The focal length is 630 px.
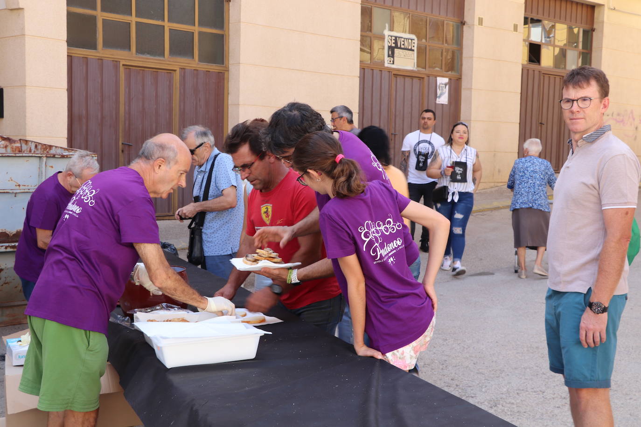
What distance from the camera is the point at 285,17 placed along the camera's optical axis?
10109 millimetres

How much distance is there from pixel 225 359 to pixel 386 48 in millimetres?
10246

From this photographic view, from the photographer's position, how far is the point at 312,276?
9.55ft

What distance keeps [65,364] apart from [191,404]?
792mm

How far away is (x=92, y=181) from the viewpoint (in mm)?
2725

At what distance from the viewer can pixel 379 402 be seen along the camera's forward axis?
6.88 feet

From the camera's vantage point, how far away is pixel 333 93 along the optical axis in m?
10.9

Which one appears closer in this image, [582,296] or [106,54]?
[582,296]

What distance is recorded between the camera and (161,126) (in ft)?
30.3

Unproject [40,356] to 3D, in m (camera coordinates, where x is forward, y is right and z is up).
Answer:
(2.74, -1.21, -0.62)

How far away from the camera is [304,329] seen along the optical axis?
2.94 m

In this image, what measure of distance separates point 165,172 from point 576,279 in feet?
6.18

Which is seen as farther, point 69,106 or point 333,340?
point 69,106

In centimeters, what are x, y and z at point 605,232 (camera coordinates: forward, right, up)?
(273, 123, -8)

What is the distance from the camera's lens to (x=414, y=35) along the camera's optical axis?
1230 cm

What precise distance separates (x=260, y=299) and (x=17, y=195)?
313 cm

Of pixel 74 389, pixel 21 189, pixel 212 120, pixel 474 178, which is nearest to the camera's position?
pixel 74 389

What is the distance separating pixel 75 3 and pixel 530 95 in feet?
32.8

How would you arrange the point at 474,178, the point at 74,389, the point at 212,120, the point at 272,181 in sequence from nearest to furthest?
the point at 74,389
the point at 272,181
the point at 474,178
the point at 212,120

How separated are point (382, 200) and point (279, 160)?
32.9 inches

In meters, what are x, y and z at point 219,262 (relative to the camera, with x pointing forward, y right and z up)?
(5.08, -0.81, -0.39)

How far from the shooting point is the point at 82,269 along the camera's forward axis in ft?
8.54
